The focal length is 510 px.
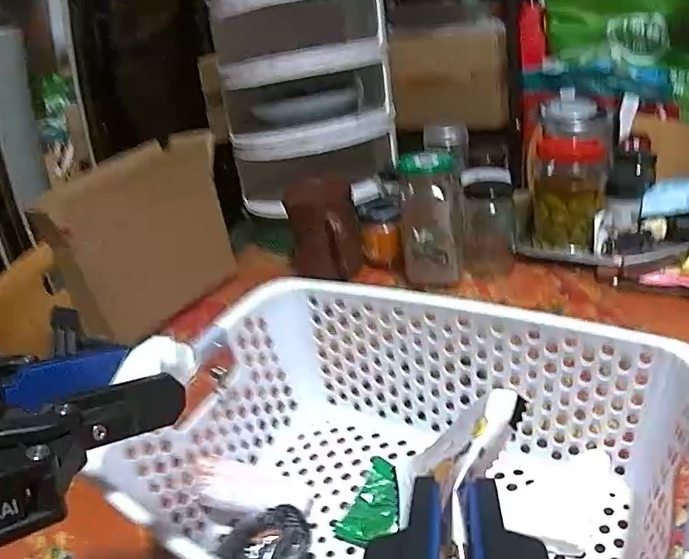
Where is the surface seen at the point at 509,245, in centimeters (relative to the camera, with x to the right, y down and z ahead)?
(18.7, -4.2, 56.8)

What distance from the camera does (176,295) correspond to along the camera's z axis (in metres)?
0.628

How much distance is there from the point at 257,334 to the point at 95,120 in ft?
2.795

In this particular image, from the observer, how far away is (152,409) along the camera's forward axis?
163 mm

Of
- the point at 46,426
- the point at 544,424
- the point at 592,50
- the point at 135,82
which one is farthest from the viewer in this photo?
the point at 135,82

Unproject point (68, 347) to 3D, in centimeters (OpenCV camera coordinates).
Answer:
(-29.1, 5.7, 47.5)

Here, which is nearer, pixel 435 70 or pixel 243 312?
pixel 243 312

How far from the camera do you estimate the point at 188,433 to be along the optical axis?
31.3 cm

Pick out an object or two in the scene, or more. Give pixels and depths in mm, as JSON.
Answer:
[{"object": "green packet", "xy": [374, 503], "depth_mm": 310}, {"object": "white perforated basket", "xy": [623, 354], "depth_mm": 256}, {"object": "white printed packet", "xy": [469, 445], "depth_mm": 136}]

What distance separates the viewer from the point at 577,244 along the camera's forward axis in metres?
0.565

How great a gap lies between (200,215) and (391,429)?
1.281 feet

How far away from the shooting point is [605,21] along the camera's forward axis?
85.3cm

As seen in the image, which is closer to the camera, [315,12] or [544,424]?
[544,424]

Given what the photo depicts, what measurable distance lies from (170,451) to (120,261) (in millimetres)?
325

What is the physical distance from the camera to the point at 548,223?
0.583 meters

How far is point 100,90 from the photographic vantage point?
3.121 ft

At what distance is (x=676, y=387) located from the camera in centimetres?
23.2

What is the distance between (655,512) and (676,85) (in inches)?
36.42
